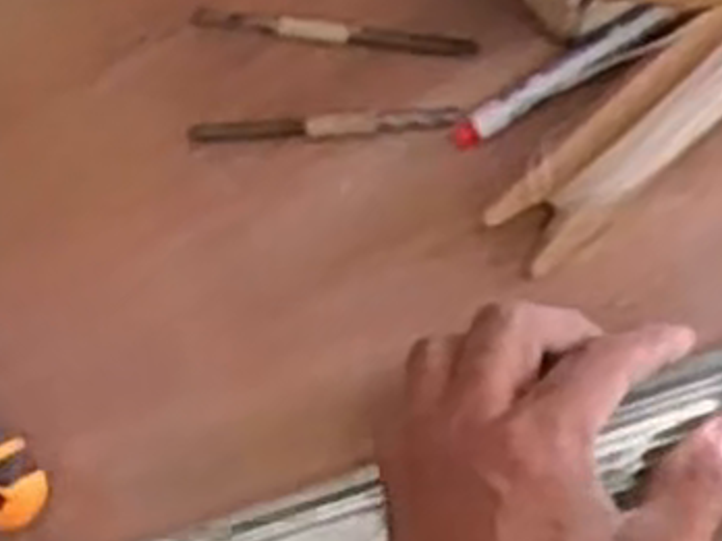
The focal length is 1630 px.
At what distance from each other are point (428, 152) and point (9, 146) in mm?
152

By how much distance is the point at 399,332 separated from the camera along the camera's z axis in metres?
0.58

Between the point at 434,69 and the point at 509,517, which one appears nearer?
the point at 509,517

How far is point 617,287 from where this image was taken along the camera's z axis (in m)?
0.57

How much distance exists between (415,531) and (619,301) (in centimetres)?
10.8

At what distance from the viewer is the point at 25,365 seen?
582mm

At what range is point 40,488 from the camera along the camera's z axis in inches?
21.88

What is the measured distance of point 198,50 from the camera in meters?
0.58

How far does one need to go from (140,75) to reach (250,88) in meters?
0.04

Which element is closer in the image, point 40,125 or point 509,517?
point 509,517

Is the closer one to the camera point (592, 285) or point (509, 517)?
point (509, 517)

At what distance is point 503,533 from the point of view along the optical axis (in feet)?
1.59

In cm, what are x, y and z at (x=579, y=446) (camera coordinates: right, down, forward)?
(6.6, 5.4, 50.0)

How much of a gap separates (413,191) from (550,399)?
0.335ft

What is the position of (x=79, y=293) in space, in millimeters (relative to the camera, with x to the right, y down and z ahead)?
(-101, 8, 582)

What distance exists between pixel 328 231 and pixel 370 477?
8.8 cm

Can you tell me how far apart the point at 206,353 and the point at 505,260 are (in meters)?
0.11

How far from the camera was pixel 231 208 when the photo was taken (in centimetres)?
58.0

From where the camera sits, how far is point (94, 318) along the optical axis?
58.4cm

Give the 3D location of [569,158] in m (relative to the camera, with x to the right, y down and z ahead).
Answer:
(0.069, -0.037, 0.545)

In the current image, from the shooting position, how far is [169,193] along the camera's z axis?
58.2cm
